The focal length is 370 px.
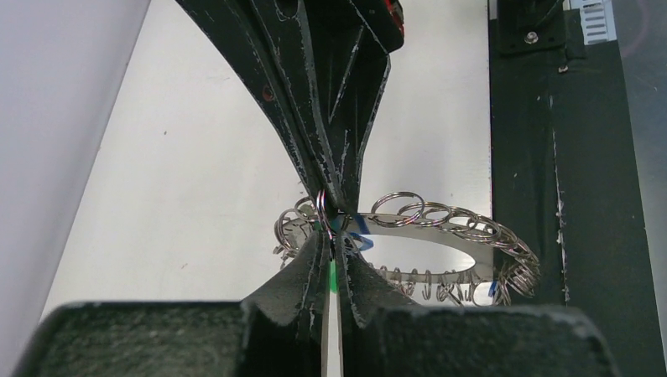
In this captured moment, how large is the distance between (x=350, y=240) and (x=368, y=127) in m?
0.06

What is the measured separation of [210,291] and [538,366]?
0.51 m

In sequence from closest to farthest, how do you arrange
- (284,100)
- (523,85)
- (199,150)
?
(284,100), (523,85), (199,150)

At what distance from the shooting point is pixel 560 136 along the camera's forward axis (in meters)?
0.38

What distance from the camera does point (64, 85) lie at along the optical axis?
659 mm

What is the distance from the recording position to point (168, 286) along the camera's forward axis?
521 mm

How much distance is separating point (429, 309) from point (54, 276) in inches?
31.01

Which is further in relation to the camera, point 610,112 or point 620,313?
point 610,112

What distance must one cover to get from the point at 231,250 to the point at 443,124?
32.3cm

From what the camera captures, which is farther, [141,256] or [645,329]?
[141,256]

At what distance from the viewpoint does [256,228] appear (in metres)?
0.49

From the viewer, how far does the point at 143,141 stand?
65.1 centimetres

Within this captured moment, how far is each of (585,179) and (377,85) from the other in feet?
0.99

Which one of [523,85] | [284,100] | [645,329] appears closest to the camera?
[284,100]

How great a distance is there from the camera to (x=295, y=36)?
12.6cm

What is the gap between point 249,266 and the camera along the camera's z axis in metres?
0.48

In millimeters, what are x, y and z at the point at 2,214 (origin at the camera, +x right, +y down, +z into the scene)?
(-524, 40, 573)

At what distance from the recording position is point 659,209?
1.074 feet

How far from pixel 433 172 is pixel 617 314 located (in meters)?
0.22

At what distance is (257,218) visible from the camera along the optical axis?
0.50m

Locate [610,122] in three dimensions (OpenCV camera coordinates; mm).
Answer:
(283, -67, 367)

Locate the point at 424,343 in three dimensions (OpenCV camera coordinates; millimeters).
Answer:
(8, 14, 31)

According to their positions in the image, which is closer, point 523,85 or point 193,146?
point 523,85
